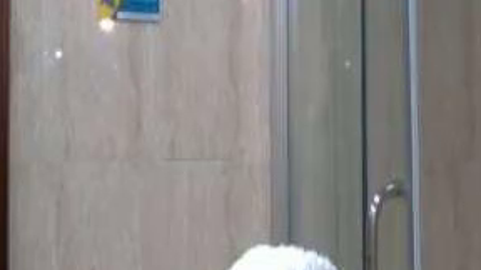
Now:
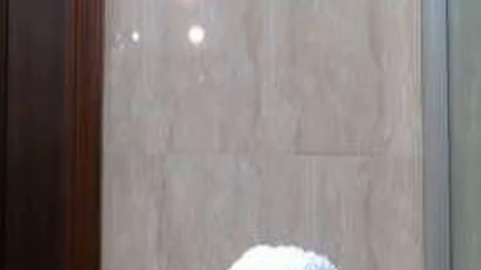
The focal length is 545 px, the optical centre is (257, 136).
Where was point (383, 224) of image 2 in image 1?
[239, 215]
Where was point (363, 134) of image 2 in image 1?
[224, 144]
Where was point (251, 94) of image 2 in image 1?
[134, 112]
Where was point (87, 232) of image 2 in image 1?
out of view
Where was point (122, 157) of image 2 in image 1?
[26, 164]
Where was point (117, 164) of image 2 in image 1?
[21, 169]
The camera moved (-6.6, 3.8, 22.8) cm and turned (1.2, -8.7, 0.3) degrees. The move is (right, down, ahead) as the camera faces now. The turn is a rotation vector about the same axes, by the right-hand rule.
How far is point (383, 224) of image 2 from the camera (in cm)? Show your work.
Match in image 1: (239, 215)
Lens distortion: small, but non-square pixels can throw off triangulation
Depth by eye ≈ 84.4 cm
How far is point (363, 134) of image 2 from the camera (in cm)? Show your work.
Match in image 1: (224, 144)
Lens distortion: small
Without the rotation = (224, 144) rotated by (-1.2, 8.7, -0.3) degrees = (307, 155)
Shift in x = 307 − 363 = -56 px
Pixels from centre = 307 − 257 = 50 px
Depth = (focal length × move right − pixels from centre × move ahead) / shift = (545 × (-6.6) − 50 × 22.8) / (-56) = (-3597 − 1140) / (-56) = -4737 / (-56) = 84.6 cm
